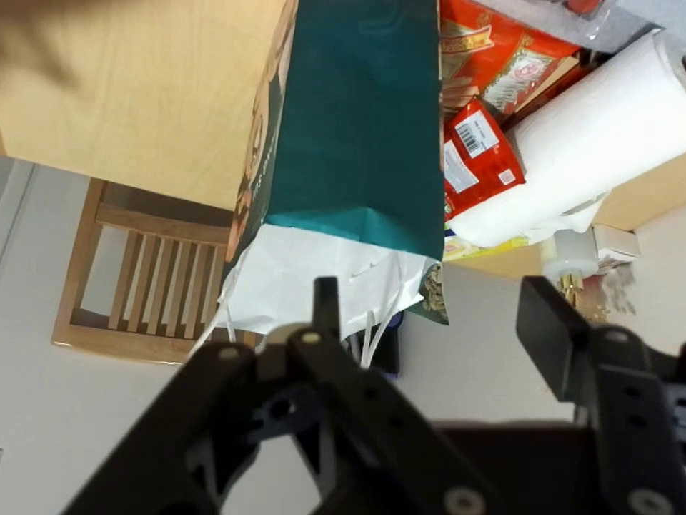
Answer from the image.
Between the paper roll @ 599,136 and the point at 663,350, the distance is 44.7 centimetres.
Looking through the camera, the paper roll @ 599,136 is about 50.3 centimetres away.
The camera sees the point at 446,361 at a depth of 129.8 centimetres.
Weighing the point at 163,396 against the point at 146,174 for camera distance, the nearer is the point at 163,396.
Along the camera's viewing axis, the point at 91,312 is 125.8 centimetres out.
